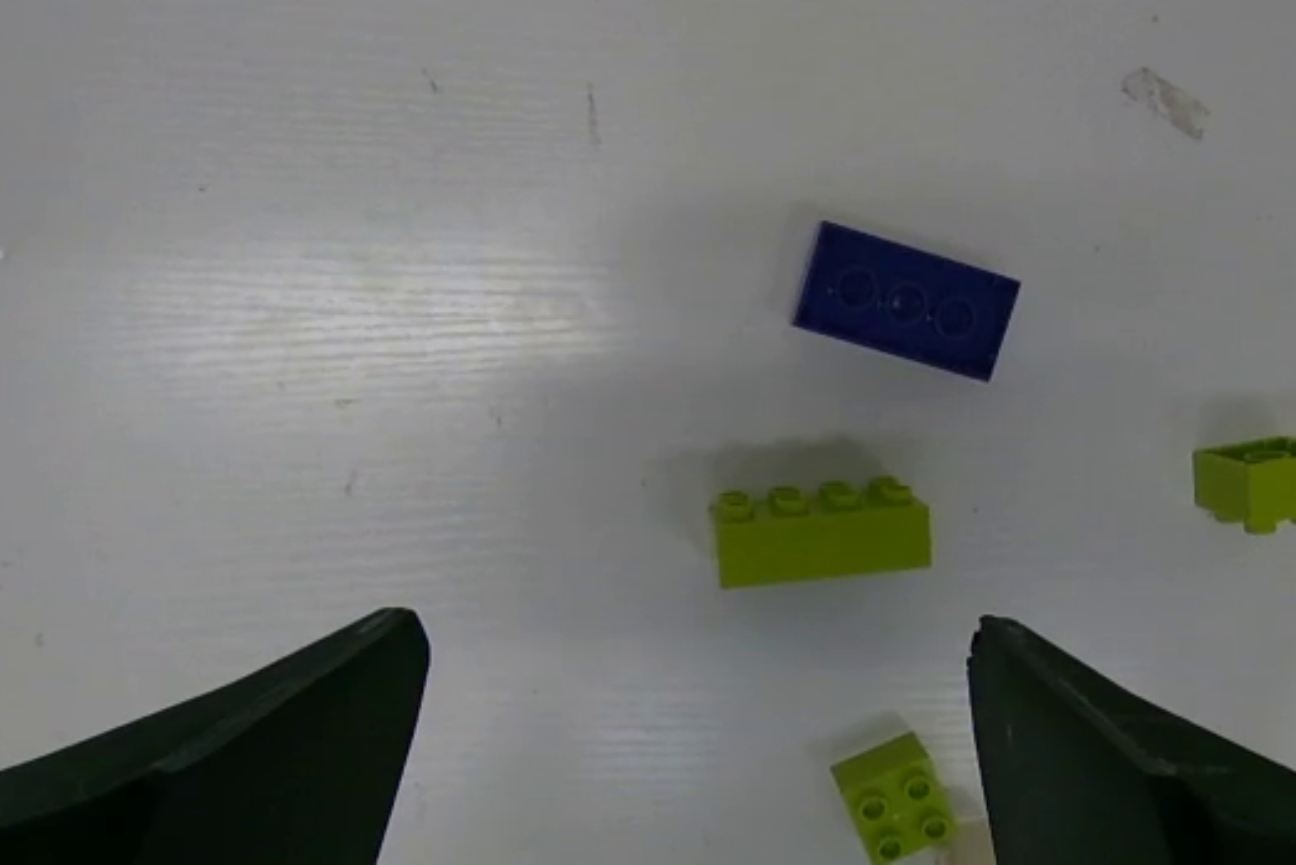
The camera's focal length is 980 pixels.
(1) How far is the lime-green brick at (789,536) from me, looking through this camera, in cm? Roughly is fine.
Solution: The depth is 28 centimetres.
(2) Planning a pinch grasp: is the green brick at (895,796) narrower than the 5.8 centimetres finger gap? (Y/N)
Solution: Y
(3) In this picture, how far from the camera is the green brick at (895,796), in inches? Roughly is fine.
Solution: It's roughly 13 inches from the lens.
